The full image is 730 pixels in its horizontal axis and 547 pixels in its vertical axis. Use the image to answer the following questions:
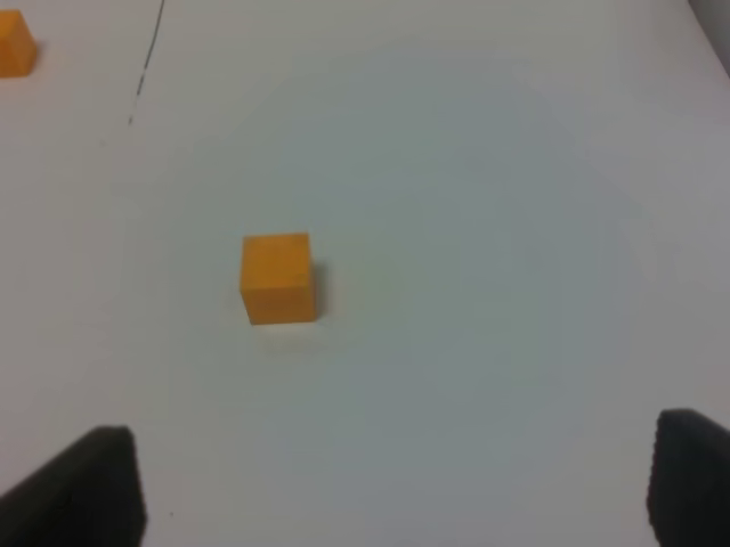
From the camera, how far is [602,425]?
0.36 m

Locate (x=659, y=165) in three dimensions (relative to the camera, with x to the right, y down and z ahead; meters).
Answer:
(0.206, -0.078, 0.480)

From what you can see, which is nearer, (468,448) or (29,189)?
(468,448)

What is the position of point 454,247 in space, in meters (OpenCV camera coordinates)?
(0.059, -0.019, 0.440)

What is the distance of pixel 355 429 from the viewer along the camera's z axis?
1.195ft

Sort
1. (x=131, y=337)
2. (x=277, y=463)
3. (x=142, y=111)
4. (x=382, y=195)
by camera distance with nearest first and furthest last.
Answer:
(x=277, y=463) < (x=131, y=337) < (x=382, y=195) < (x=142, y=111)

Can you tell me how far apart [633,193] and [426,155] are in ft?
0.47

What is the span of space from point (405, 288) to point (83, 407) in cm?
19.4

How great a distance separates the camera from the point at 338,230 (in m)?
0.45

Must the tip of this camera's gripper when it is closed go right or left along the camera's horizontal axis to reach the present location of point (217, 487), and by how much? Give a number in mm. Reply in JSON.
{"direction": "left", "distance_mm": 77}

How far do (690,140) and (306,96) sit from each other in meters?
0.28

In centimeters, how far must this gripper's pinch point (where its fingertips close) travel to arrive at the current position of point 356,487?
23.7

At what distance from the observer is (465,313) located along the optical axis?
0.41 metres

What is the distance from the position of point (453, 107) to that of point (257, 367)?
0.26 metres

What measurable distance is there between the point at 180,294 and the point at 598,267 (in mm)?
258

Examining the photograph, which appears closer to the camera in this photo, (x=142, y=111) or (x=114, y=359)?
(x=114, y=359)

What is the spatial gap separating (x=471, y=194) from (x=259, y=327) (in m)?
0.17

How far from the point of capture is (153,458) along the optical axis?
1.172 ft

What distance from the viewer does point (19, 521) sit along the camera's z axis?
87 mm

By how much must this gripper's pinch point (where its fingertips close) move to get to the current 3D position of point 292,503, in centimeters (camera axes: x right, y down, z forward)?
(-3.9, 8.0, 22.1)

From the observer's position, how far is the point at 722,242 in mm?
436

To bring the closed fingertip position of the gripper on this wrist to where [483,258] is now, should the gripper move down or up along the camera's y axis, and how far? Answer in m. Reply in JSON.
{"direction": "up", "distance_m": 0.043}

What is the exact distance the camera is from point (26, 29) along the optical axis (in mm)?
572

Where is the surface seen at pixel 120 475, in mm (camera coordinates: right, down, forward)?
(-38, 31, 110)

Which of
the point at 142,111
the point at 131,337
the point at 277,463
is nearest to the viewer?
the point at 277,463

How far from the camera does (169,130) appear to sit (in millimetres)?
521
